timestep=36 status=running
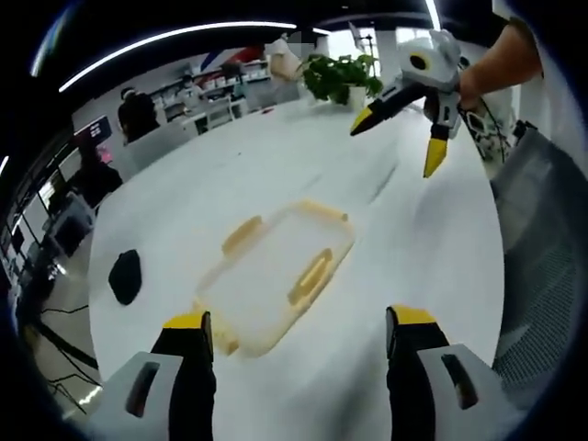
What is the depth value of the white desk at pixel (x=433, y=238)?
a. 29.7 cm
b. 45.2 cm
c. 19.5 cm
c.
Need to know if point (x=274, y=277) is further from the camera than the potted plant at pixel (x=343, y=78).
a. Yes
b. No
b.
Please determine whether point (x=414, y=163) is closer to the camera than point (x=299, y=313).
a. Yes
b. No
b.
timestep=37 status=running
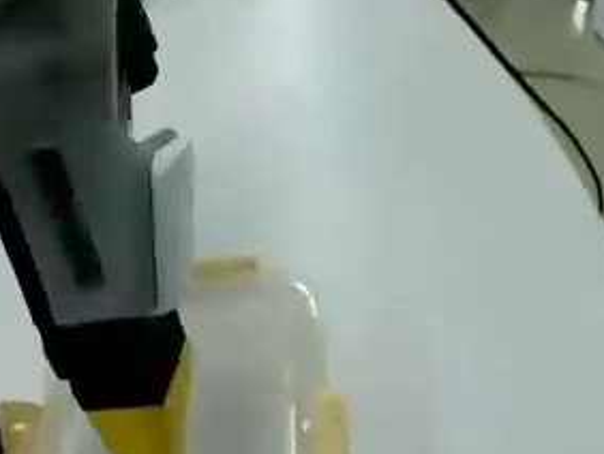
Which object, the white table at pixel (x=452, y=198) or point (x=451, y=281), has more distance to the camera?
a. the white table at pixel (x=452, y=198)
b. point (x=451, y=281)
a.
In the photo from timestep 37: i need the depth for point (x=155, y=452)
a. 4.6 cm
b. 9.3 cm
b.
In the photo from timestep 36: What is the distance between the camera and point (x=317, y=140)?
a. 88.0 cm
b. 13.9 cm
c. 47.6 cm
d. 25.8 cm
c.
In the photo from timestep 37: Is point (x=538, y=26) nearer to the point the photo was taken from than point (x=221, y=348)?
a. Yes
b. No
b.
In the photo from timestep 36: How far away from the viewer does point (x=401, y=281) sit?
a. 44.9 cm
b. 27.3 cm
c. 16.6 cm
c.
